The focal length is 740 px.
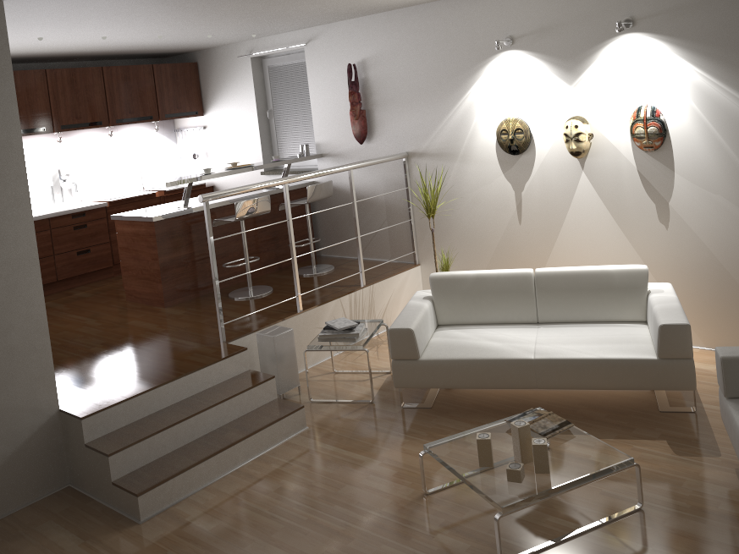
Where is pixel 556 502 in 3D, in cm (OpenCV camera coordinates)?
(90, 106, 385)

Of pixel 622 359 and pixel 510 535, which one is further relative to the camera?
pixel 622 359

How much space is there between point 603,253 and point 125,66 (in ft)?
17.2

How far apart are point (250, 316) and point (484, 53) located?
112 inches

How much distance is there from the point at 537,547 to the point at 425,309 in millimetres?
1923

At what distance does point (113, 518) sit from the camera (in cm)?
415

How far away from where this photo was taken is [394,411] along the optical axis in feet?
16.5

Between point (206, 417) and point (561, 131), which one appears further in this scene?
point (561, 131)

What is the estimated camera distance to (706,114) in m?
5.00

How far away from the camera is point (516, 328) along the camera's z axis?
5.10 metres

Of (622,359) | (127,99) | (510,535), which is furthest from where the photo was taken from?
(127,99)

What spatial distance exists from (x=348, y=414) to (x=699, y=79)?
3.27m

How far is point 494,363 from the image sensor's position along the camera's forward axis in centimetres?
468

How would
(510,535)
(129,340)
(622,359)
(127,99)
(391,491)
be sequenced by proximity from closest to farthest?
1. (510,535)
2. (391,491)
3. (622,359)
4. (129,340)
5. (127,99)

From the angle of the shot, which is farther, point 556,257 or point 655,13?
point 556,257

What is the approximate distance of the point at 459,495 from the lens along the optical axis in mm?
4005

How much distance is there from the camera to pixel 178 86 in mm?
8216

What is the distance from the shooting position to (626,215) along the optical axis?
219 inches

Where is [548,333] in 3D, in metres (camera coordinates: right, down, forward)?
(1.15, 0.35, 4.94)

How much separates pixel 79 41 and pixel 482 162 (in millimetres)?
3614

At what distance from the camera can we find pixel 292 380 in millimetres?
5415

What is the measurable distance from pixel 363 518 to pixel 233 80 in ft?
18.2

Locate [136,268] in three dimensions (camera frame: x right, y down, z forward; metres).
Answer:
(-2.05, -0.08, 6.59)
